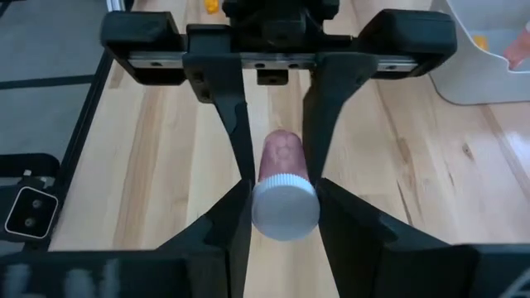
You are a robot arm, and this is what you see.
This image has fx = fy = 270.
Along where the gripper points, the separation between its tips and the pink bottle near (514, 52) is 24.3 cm.
Seen from the wrist camera, the pink bottle near (514, 52) is offset from the fingertips by 28.8 cm to the right.
According to the wrist camera, the pink bottle near (514, 52) sits relative to the claw's center line at 4.9 cm up.
